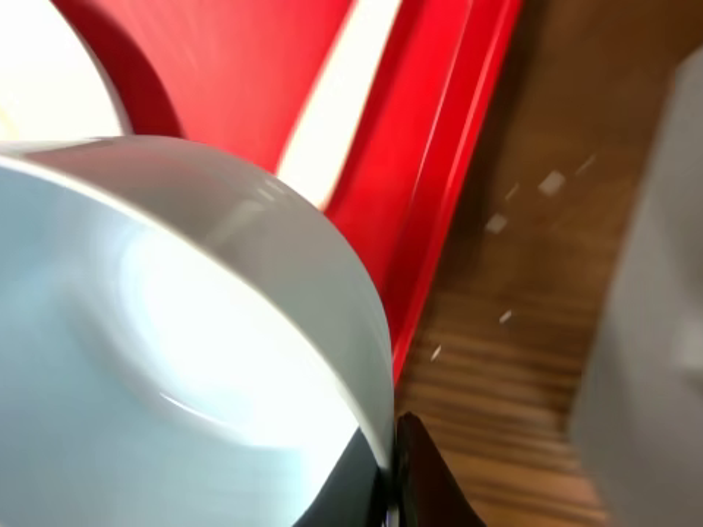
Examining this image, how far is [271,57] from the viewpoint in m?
0.184

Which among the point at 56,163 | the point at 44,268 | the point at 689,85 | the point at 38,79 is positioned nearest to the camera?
the point at 56,163

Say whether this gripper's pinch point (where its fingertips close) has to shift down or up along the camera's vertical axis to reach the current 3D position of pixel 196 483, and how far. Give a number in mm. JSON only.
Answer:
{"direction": "down", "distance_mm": 30}

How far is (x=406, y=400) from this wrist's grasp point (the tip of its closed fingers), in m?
0.115

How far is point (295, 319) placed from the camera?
0.074m

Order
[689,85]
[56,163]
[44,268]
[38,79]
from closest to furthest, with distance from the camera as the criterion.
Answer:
[56,163] → [44,268] → [689,85] → [38,79]

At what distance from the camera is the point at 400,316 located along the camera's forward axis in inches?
7.31

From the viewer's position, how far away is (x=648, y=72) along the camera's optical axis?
16.1 centimetres

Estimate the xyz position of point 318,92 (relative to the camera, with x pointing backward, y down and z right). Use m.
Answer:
(-0.176, -0.063, -0.012)

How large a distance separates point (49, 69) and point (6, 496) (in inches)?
6.06

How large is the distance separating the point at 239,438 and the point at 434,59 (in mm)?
146

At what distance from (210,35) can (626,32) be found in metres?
0.154

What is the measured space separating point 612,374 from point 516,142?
9.5cm

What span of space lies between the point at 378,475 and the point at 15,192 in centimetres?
10.0

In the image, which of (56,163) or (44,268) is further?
(44,268)

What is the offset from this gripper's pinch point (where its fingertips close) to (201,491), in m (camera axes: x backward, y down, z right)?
(-0.046, 0.031, -0.051)

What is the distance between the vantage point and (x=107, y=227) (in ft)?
0.421

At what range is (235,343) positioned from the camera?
0.140 m

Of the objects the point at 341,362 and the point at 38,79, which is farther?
the point at 38,79

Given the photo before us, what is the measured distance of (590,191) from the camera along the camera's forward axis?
6.82 inches

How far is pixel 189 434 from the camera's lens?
0.490 feet

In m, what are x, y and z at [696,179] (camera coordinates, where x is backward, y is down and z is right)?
(-0.159, -0.030, 0.123)

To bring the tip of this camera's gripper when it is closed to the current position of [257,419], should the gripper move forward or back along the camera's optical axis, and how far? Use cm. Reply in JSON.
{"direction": "forward", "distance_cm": 5.2}

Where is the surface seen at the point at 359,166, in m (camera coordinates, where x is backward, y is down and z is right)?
(-0.186, -0.038, 0.004)

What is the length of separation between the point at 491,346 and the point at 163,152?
0.148 m

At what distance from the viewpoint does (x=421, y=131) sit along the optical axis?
0.588 feet

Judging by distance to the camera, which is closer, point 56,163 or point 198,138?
point 56,163
